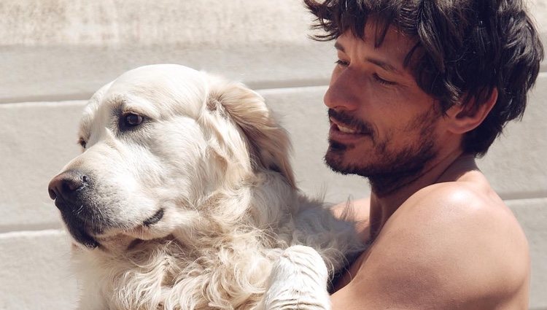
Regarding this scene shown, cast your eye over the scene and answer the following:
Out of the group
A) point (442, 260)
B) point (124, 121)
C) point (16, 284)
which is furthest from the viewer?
point (16, 284)

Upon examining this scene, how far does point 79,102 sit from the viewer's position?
4.43 metres

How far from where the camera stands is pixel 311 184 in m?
4.47

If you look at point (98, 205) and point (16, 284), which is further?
point (16, 284)

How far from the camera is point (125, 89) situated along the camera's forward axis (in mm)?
2896

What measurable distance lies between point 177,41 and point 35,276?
4.88ft

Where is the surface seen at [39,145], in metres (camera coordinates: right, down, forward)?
(-1.27, -0.05, 4.38)

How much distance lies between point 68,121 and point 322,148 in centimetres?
140

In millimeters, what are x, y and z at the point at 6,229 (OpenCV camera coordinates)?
(-1448, 403, 4391)

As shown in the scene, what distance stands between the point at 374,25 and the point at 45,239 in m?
2.47

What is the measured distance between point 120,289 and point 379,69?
1.16 m

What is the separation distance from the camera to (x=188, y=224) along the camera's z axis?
281cm

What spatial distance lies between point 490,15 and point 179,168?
3.88 ft

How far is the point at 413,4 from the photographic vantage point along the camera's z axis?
2674 mm

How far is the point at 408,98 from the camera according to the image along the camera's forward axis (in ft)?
9.03

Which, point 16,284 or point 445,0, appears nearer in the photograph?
point 445,0

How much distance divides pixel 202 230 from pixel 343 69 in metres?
0.76

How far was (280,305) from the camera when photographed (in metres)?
2.30

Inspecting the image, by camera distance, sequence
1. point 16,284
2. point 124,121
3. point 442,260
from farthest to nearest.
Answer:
point 16,284 > point 124,121 > point 442,260

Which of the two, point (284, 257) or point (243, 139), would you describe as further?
point (243, 139)

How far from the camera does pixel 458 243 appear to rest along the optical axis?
93.5 inches

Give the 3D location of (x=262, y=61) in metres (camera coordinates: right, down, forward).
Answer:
(-0.06, -0.53, 4.57)

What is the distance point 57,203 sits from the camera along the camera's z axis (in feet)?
8.83
